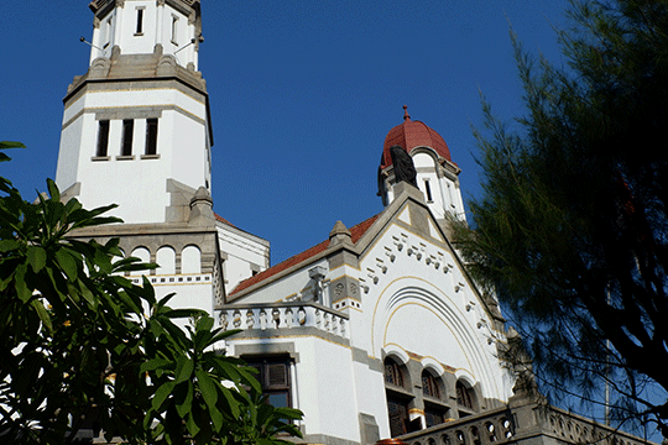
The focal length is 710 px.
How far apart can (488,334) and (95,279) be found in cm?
2156

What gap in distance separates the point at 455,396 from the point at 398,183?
317 inches

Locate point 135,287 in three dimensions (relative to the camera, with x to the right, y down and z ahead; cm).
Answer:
(-226, 74, 792)

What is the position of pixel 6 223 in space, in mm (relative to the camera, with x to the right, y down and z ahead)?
(-3216, 11, 6707)

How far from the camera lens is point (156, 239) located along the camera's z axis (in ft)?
65.5

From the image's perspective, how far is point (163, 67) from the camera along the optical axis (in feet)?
77.1

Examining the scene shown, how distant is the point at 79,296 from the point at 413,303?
18.8 m

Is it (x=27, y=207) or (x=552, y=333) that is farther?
(x=552, y=333)

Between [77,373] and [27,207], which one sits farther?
[77,373]

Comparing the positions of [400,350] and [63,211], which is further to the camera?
[400,350]

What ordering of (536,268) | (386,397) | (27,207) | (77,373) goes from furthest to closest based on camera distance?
(386,397)
(536,268)
(77,373)
(27,207)

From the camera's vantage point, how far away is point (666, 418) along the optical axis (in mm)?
10030

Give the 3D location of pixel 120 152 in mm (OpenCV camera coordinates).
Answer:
(-6807, -2226, 21965)

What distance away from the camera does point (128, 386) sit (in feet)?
28.9

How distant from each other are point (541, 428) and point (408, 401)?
6.71 meters

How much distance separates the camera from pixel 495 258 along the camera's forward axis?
438 inches

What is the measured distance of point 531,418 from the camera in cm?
1662

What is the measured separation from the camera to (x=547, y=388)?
10.9 meters

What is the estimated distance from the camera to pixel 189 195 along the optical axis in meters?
21.4

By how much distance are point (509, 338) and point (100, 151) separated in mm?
15161

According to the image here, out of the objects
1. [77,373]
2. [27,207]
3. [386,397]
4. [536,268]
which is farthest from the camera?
[386,397]

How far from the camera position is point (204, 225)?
2005 centimetres

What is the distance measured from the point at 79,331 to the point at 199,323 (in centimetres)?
146
